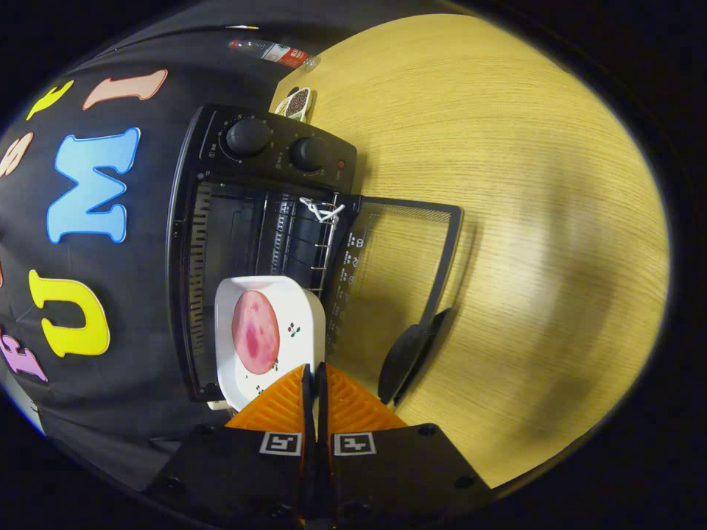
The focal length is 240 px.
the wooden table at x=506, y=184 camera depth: 16.0 cm
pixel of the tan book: no tan book visible
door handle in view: yes
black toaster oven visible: yes
